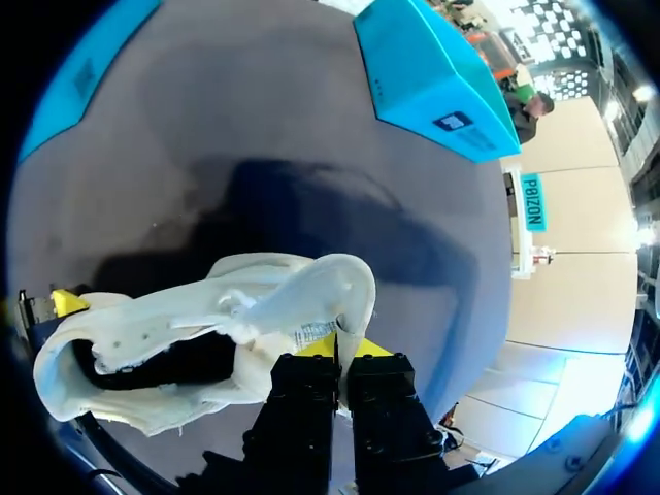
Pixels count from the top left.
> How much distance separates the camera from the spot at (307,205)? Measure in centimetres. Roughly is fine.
22 cm
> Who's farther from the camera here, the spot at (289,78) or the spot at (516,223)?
the spot at (516,223)
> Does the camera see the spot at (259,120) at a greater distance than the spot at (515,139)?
no
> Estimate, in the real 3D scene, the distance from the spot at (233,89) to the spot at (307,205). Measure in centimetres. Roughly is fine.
16 cm
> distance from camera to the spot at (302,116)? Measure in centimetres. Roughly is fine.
21 cm
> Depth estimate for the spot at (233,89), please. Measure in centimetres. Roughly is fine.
16 cm
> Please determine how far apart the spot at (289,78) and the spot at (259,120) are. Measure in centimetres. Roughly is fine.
8 cm
